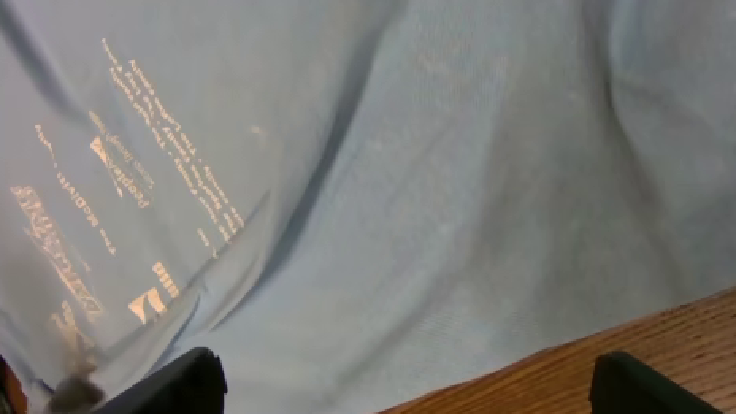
required lateral move for the fabric near column 540, row 113: right
forward TCP travel left to the fabric near column 540, row 113 (cm): 8.2
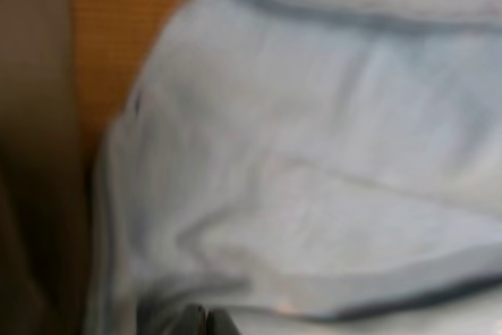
required lateral move for the fabric near column 333, row 173: right
forward TCP travel left to the fabric near column 333, row 173 (cm): 7.2
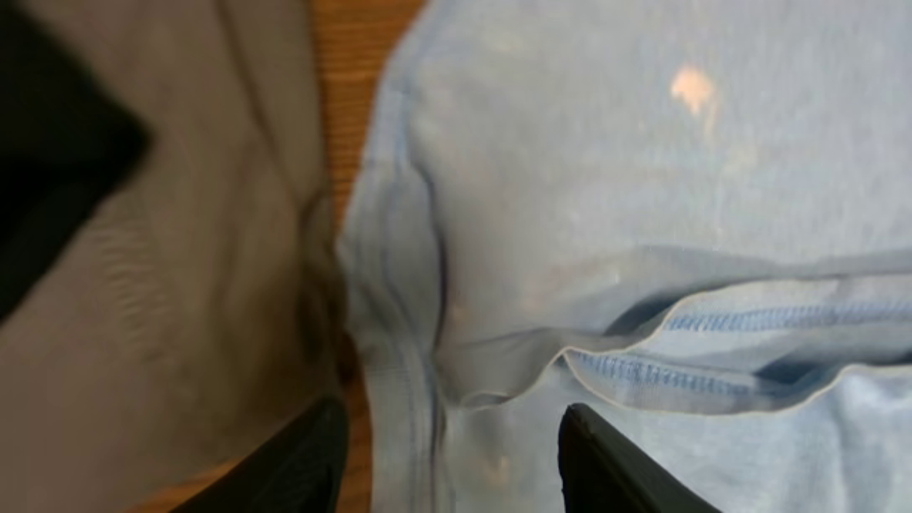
required lateral move for the black garment near column 71, row 137: left
forward TCP travel left to the fabric near column 637, row 154 (cm): 8.9
